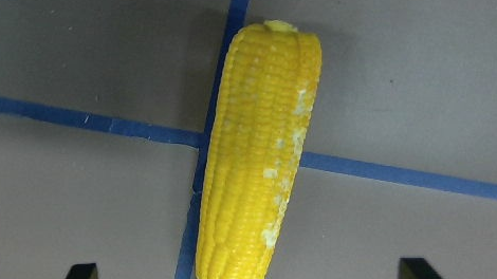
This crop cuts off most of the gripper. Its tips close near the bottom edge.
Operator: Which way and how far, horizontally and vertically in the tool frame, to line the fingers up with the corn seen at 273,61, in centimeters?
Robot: Right by 1.9 centimeters and up by 6.5 centimeters
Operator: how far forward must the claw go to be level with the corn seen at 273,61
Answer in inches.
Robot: 3.3 inches
